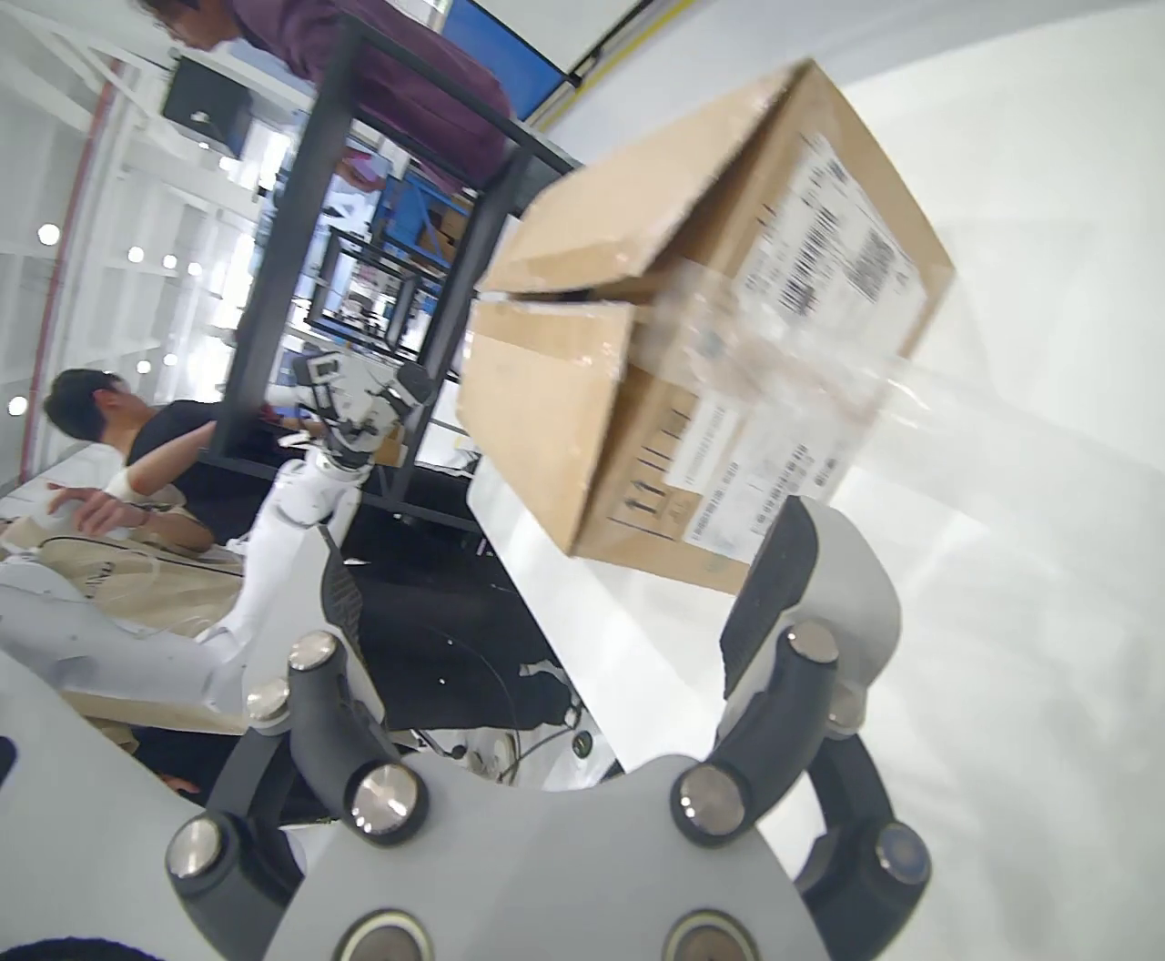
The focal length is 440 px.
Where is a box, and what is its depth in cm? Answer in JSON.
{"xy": [588, 399], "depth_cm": 21.5}
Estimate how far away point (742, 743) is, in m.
0.06
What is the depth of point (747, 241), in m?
0.19
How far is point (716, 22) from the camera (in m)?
1.64
